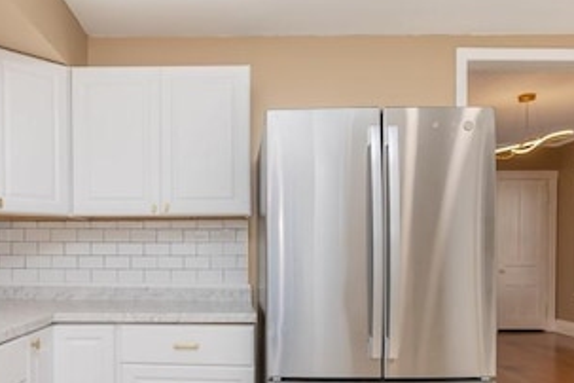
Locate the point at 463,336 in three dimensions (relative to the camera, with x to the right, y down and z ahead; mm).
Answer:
(664, 572, 1958)

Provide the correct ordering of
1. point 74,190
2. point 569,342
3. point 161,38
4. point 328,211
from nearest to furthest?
point 328,211
point 74,190
point 161,38
point 569,342

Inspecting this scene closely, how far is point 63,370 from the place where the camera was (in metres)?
1.98

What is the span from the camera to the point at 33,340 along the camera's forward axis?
179 cm

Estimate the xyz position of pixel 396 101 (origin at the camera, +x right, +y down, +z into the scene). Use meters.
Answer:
(0.59, -0.48, 2.99)

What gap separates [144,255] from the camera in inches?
106

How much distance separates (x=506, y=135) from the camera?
253 inches

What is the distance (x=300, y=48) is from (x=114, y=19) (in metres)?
1.04

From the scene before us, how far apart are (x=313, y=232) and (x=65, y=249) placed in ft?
5.02

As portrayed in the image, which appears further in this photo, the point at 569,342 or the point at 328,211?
the point at 569,342

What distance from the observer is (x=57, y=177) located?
92.8 inches

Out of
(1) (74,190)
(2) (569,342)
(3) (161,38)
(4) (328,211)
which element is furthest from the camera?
(2) (569,342)

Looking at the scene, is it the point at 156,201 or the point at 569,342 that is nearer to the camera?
the point at 156,201

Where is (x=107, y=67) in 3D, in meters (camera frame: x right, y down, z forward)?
(-1.00, -0.66, 2.68)

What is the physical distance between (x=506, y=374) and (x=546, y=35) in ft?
10.6

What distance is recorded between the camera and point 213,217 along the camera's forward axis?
99.8 inches

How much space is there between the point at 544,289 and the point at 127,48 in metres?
6.94

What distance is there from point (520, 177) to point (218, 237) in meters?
6.15

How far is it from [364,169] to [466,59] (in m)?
1.42

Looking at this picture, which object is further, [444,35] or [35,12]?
[444,35]

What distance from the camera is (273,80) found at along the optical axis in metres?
2.93

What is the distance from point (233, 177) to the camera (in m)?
2.53

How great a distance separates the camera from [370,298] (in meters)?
1.92
